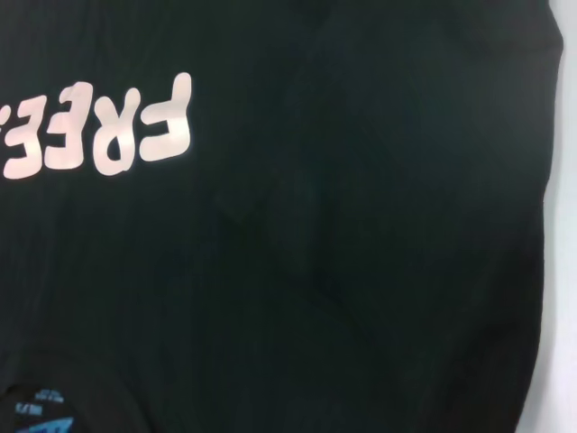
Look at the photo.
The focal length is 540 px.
Work out whether point (464, 25) or point (142, 345) is the more distant one.
A. point (464, 25) B. point (142, 345)
Answer:
B.
Is point (68, 231) nearer to the point the photo was taken from than point (516, 118)?
A. Yes B. No
Answer:
B.
Depth of point (435, 58) from the viewer?
A. 22.7 centimeters B. 14.7 centimeters
Answer:
A.
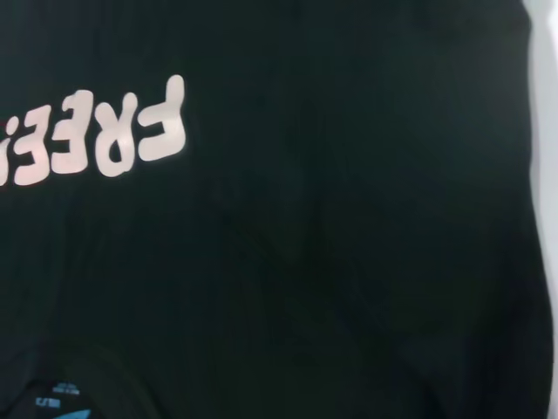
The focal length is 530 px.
Work out whether point (96, 194) or point (211, 401) is the more distant one.
A. point (211, 401) B. point (96, 194)
Answer:
B.
Is point (194, 299) nearer to the point the photo was taken from than point (527, 19)?
A. No B. Yes
Answer:
A.
Depth of point (173, 243) from the viewer?
A. 9.0 centimeters B. 28.1 centimeters C. 49.8 centimeters D. 15.9 centimeters
Answer:
B.
